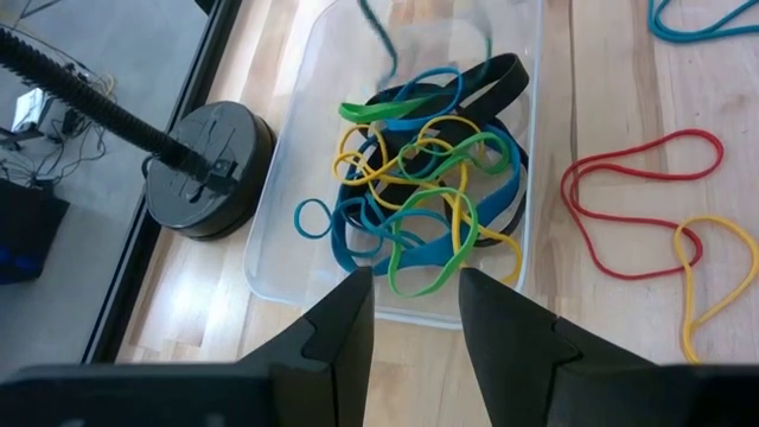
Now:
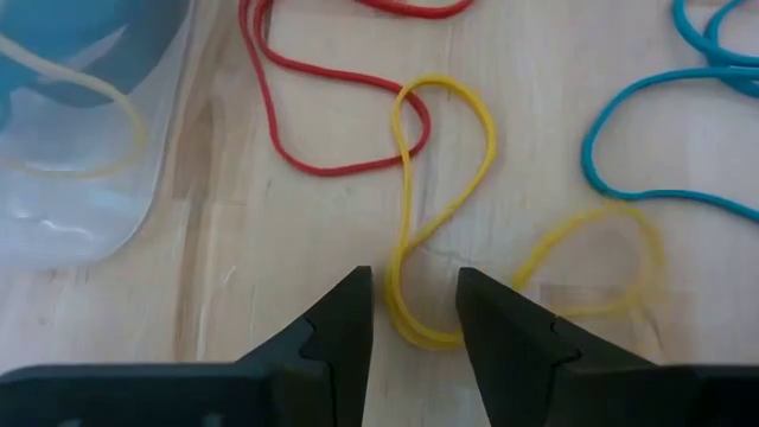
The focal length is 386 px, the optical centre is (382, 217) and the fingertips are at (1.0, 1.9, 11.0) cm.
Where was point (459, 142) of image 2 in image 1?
[727, 257]
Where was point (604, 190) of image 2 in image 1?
out of view
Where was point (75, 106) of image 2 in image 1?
[483, 247]
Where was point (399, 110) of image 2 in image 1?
[679, 238]
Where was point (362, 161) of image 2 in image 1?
[656, 270]
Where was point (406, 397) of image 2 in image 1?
out of view
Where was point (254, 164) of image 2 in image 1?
[582, 275]
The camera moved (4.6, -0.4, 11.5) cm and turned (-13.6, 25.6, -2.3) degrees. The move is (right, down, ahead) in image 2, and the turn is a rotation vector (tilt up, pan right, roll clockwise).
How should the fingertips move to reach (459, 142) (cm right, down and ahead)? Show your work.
In image 1: (727, 257)
Lens distortion: small, but there's too little parallax to triangulate reliably
Estimated depth ≈ 11.6 cm
Right of the camera = (x − centre x) × depth / focal length = (459 − 382) × 11.6 / 386 = 2.3 cm
Down from the camera = (y − centre y) × depth / focal length = (142 − 217) × 11.6 / 386 = -2.3 cm
From the fingertips = (right, down, depth) − fingertips = (2.3, -2.3, 11.6) − (1.0, 1.9, 11.0) = (1.3, -4.2, 0.6) cm
Is that point where the fingertips would close? no
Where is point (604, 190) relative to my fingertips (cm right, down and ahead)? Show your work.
In image 1: out of view, so can't triangulate
Estimated depth ≈ 11.2 cm
Right of the camera = (x − centre x) × depth / focal length = (604 − 382) × 11.2 / 386 = 6.4 cm
Down from the camera = (y − centre y) × depth / focal length = (190 − 217) × 11.2 / 386 = -0.8 cm
From the fingertips = (right, down, depth) − fingertips = (6.4, -0.8, 11.2) − (1.0, 1.9, 11.0) = (5.4, -2.7, 0.2) cm
Is that point where the fingertips would close? no
